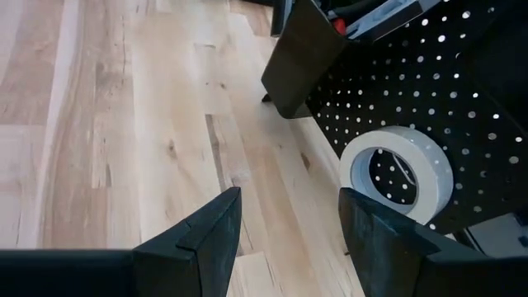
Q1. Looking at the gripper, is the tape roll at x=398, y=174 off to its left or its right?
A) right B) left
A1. A

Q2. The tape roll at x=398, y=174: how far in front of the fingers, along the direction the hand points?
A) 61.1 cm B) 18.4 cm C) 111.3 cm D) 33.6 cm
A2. B

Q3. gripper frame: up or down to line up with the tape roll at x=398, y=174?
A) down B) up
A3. A

